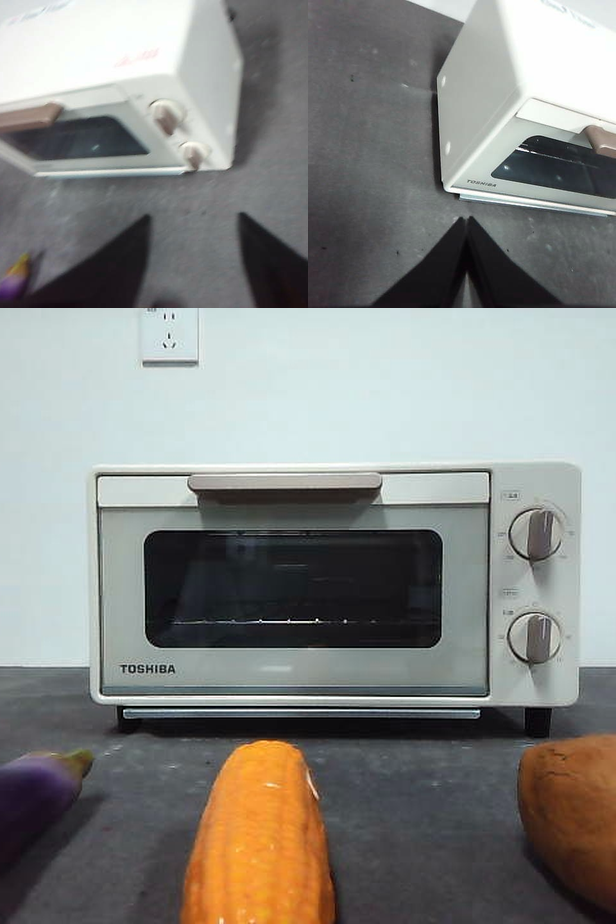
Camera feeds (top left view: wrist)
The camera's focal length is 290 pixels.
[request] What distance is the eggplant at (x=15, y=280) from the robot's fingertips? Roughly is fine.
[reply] 42 cm from the fingertips.
